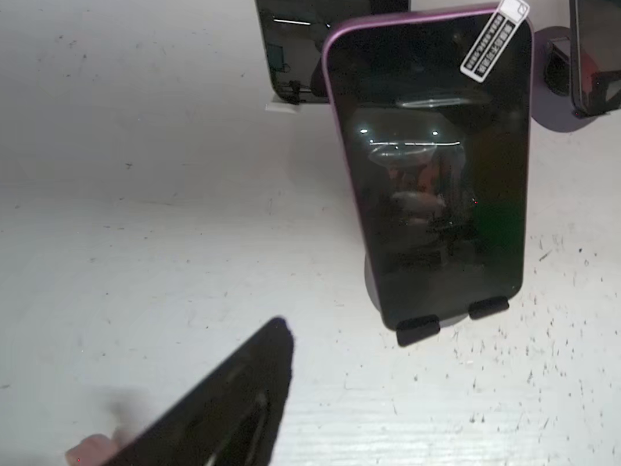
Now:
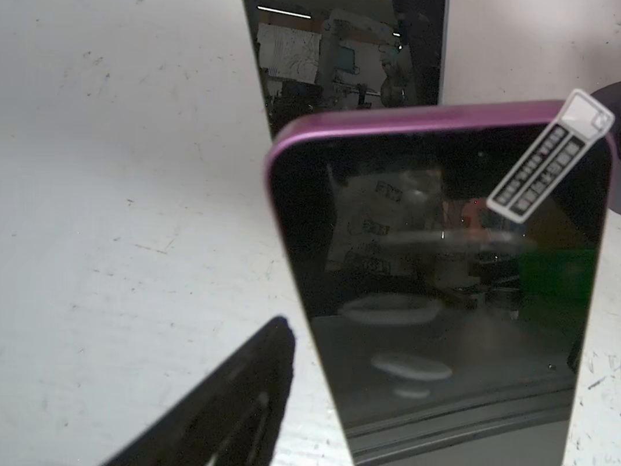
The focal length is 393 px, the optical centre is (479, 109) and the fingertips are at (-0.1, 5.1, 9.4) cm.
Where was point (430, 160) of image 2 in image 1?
[424, 44]
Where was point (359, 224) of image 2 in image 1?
[383, 92]
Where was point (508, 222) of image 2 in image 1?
[474, 82]
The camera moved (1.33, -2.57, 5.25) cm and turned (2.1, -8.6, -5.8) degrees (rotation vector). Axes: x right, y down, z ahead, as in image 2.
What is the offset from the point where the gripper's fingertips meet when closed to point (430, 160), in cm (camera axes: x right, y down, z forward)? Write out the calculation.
Match in image 1: (424, 44)
Lens distortion: small, but non-square pixels can throw off triangulation
Depth ≈ 7.7 cm
Right of the camera = (x − centre x) × depth / focal length = (430 − 479) × 7.7 / 393 = -1.0 cm
Down from the camera = (y − centre y) × depth / focal length = (160 − 109) × 7.7 / 393 = 1.0 cm
From the fingertips = (right, down, depth) − fingertips = (-1.0, 1.0, 7.7) − (-0.1, 5.1, 9.4) = (-0.9, -4.1, -1.7) cm
If I closed now, would that point be between the fingertips? no
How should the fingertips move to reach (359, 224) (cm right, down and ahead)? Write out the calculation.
Match in image 1: (383, 92)
Lens distortion: small, but non-square pixels can throw off triangulation
Depth ≈ 8.2 cm
Right of the camera ≈ -2.5 cm
Down from the camera ≈ 2.2 cm
From the fingertips = (right, down, depth) − fingertips = (-2.5, 2.2, 8.2) − (-0.1, 5.1, 9.4) = (-2.4, -2.9, -1.2) cm
If I closed now, would that point be between the fingertips? no
